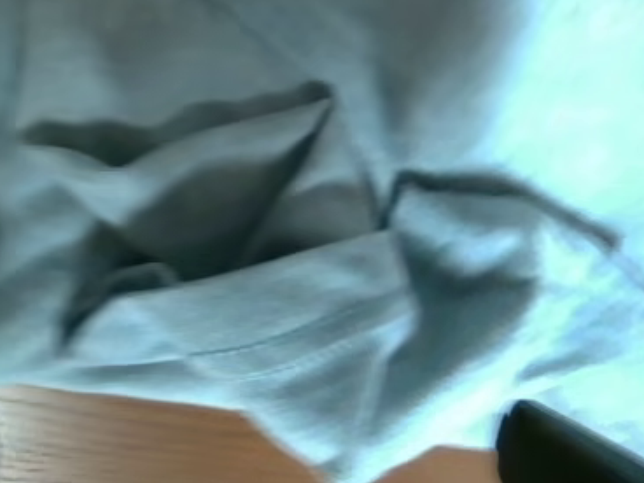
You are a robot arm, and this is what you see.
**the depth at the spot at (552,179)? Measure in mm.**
around 190 mm

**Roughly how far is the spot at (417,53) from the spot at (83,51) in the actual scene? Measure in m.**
around 0.081 m

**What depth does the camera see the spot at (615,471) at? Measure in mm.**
around 76 mm

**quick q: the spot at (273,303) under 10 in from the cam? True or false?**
true

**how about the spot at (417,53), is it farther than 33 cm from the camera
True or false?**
false

